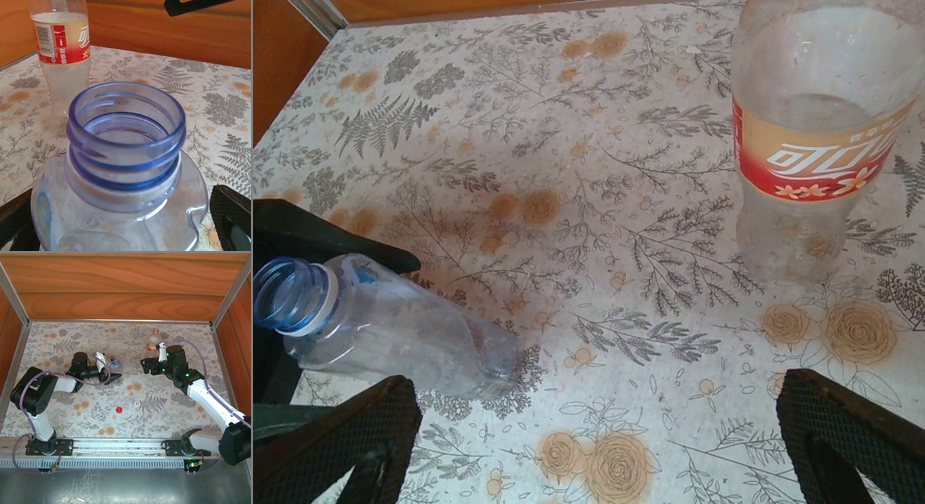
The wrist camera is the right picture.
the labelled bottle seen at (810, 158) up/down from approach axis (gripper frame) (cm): 3.7 up
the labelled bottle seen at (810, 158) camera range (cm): 14.9
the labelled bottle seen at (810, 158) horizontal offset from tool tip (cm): 7.8 to the right
